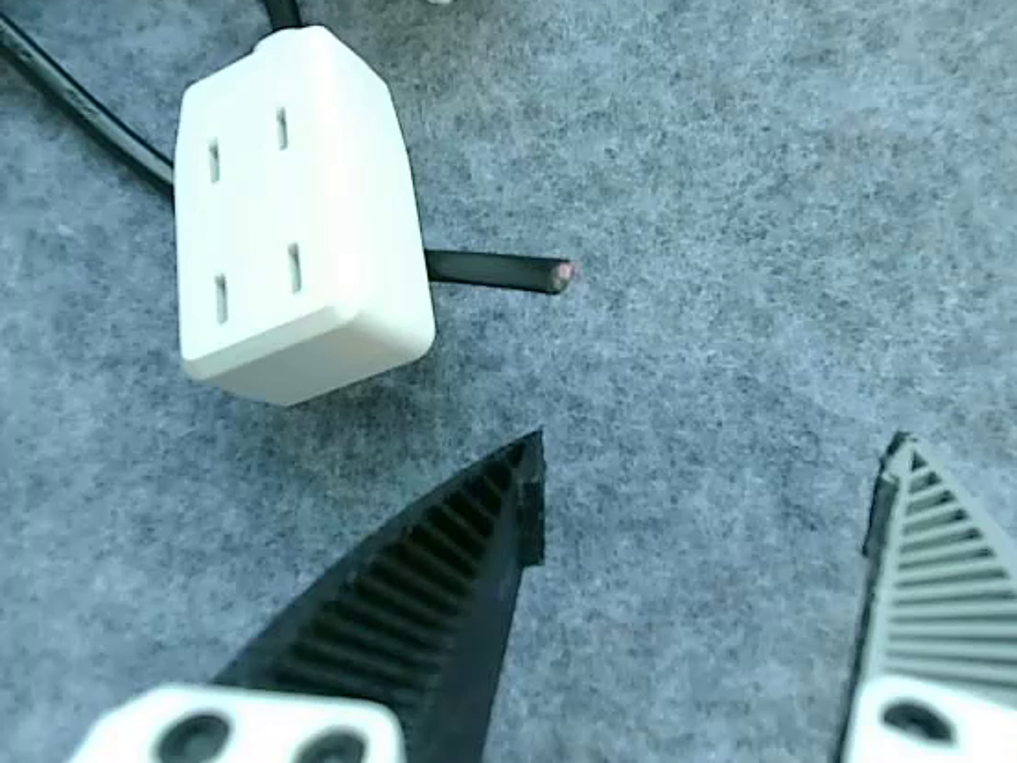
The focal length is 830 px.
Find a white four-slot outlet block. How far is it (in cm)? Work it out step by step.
Location: (297, 223)
Edge pixels: (262, 41), (316, 394)
Apparent size = √((316 - 262)² + (394 - 41)²) = 357 px
True size ≈ 4.6 cm
Distance = focal length × true size / apparent size = 830 × 4.6 / 357 = 10.7 cm
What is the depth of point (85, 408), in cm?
12.8
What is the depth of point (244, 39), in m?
0.131
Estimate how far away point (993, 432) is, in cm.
12.8
